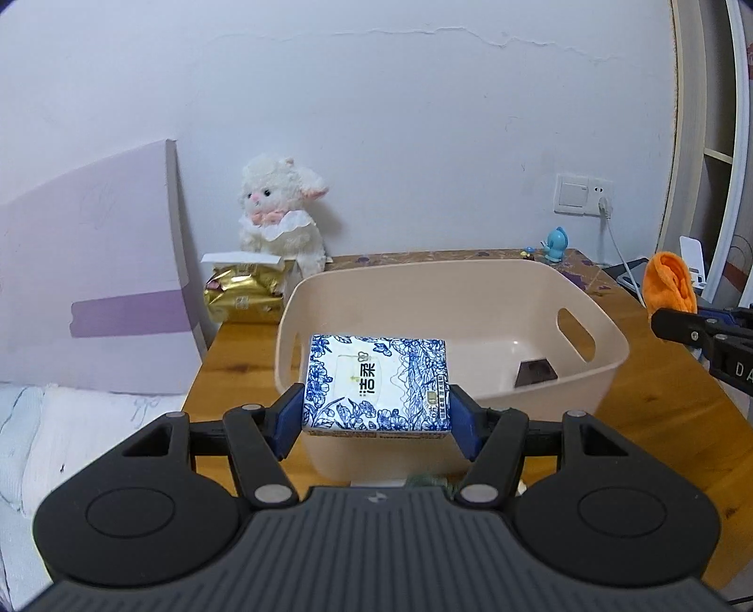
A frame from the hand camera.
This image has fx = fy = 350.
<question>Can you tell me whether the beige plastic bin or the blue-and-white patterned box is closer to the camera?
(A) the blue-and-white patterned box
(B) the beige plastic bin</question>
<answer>A</answer>
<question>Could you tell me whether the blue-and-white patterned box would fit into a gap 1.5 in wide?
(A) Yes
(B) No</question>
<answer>B</answer>
